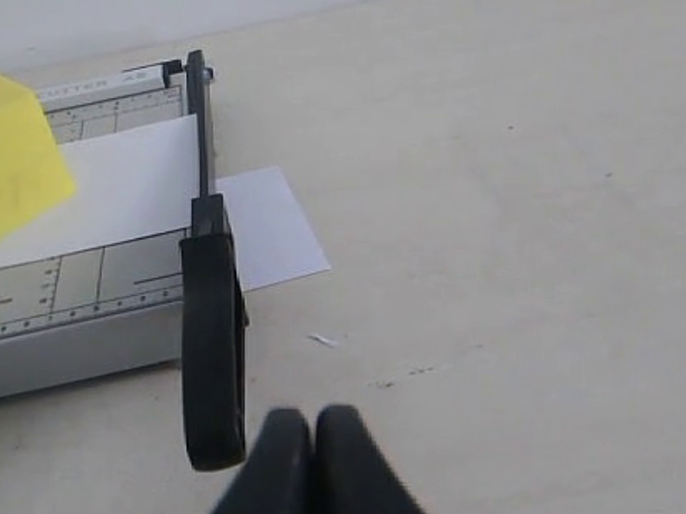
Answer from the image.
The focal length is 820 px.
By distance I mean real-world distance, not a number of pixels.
Going straight from the spot at (653,4) to the spot at (15,30) covers 0.48 meters.
The direct distance between the spot at (333,368) and the spot at (358,148) works out to 0.18 meters.
The range from the camera to the spot at (333,368) is 0.36 meters.
Of the two, the spot at (653,4) and the spot at (245,473), the farther is the spot at (653,4).
Of the two, the spot at (15,30) and the spot at (676,300), the one nearest the camera is the spot at (676,300).
The direct distance between the spot at (245,473) and the spot at (173,45) works out to 0.61 meters.
Comparing the spot at (173,45) and the spot at (358,148), the smaller distance from the camera belongs to the spot at (358,148).
